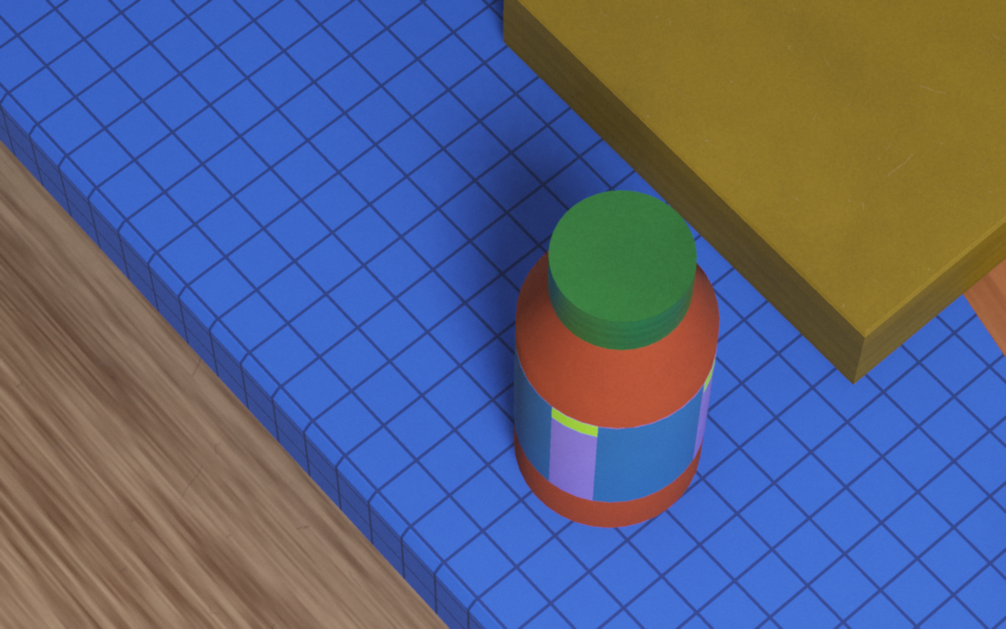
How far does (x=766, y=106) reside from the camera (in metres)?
0.720

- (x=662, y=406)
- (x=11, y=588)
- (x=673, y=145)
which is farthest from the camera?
(x=11, y=588)

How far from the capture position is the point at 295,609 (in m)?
1.546

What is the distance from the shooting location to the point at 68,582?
155.2cm

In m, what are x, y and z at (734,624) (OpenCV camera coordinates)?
(0.051, 0.069, 0.693)

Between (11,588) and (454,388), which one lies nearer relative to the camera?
(454,388)

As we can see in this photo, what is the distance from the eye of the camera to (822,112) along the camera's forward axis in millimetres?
720

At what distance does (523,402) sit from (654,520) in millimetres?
51

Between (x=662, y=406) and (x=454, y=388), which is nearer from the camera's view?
(x=662, y=406)

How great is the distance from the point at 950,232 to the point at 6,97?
0.228 meters

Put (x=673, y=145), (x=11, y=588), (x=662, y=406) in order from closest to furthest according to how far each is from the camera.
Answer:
(x=662, y=406) → (x=673, y=145) → (x=11, y=588)

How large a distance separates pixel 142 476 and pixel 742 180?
905 millimetres

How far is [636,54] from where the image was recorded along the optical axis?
0.727m

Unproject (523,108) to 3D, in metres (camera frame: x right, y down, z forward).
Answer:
(0.005, -0.049, 0.751)

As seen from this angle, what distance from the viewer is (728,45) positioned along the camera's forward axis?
2.388 feet

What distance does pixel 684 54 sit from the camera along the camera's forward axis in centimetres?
72.7

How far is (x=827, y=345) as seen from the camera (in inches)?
28.15

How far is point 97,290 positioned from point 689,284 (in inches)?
40.46

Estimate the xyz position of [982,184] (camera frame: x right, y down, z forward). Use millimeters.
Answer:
(109, -30, 712)

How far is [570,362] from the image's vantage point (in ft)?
2.105

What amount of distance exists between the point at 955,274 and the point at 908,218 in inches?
0.67

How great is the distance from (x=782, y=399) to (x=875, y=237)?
0.044m
